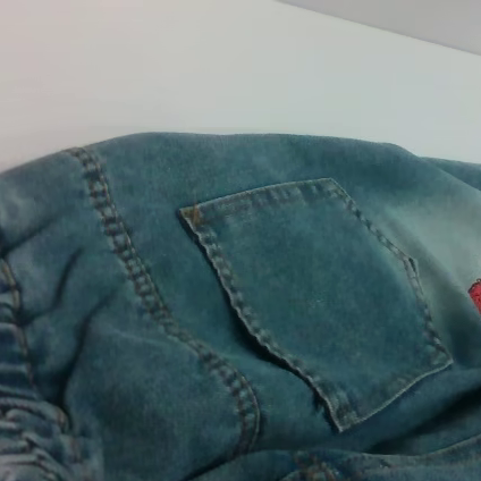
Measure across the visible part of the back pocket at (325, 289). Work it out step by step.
Actual size ≈ 11.5 cm
Edge pixels: (258, 188), (397, 397)
Apparent size = √((397 - 258)² + (397 - 188)²) = 251 px
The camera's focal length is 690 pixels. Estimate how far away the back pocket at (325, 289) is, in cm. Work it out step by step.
Distance = focal length · actual size / apparent size = 690 · 11.5 / 251 = 31.6 cm
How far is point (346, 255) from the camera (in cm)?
34.2
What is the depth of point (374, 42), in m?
0.496
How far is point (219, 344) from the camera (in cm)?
26.5
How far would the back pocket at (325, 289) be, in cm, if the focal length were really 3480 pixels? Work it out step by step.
Distance = focal length · actual size / apparent size = 3480 · 11.5 / 251 = 159.4 cm
